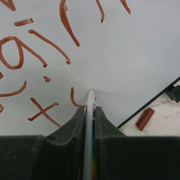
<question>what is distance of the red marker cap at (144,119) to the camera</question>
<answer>roughly 24.6 cm</answer>
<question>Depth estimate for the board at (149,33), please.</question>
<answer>roughly 17.4 cm</answer>
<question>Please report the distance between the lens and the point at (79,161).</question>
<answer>roughly 9.4 cm</answer>
